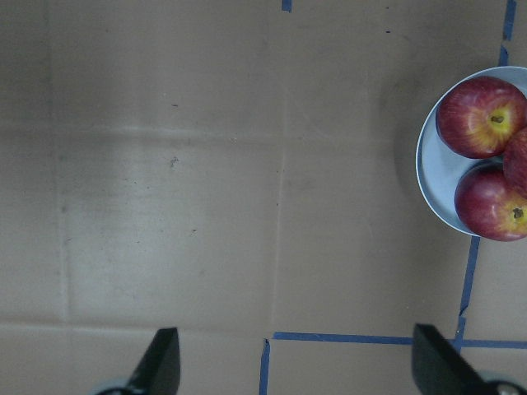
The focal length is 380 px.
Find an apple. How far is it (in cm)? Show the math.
Location: (480, 114)
Edge pixels: (451, 89), (508, 139)
Apparent span = sqrt((508 - 451)^2 + (139 - 89)^2) = 76 px
Real span ≈ 6.9 cm
Depth = focal length * real span / apparent span = 380 * 6.9 / 76 = 34.5 cm
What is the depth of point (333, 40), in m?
0.396
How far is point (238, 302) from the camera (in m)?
0.453
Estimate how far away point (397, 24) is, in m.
0.393
